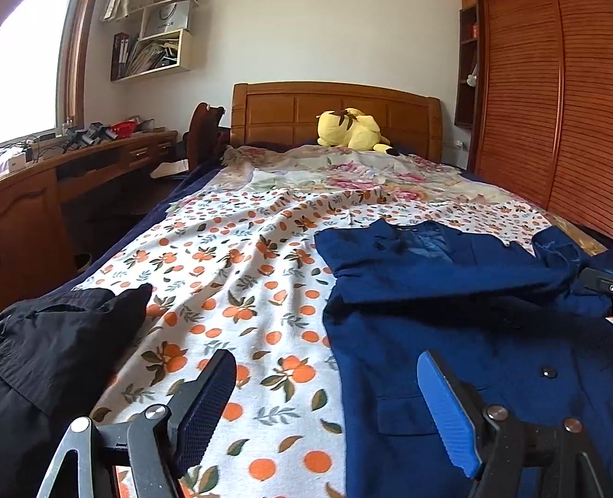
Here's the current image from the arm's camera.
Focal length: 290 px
1. Where along the depth axis is the point at (371, 86), counting from the camera (centimetres)? Tell me briefly.
The depth is 167 cm.
2. Of the point at (93, 220) and the point at (555, 361), is the latter farther from the camera? Yes or no?
no
3. Work out how far the point at (276, 180) is from the camera's viewpoint. In centimetres, please. Tell me briefly.
Estimated at 105 cm.
4. the point at (253, 48) or the point at (435, 315) nearer to camera
Tell me briefly.
It looks like the point at (435, 315) is nearer.
5. Please report the distance between the lens and the point at (258, 487). In centimetres, please. Tell me briefly.
Maybe 13 cm.
6. Say how far the point at (253, 48) is from the point at (555, 361). In centimetres, please. Tell me briefly.
Roughly 211 cm in a straight line.
7. Taking depth into account, what's the distance between the point at (93, 220) and the point at (371, 86) (centimetres)? Tell me briefly.
It's about 177 cm.
8. Report the point-to-point distance between the point at (435, 315) and the point at (276, 180). In centimetres, please. Tell me briefly.
My estimate is 85 cm.
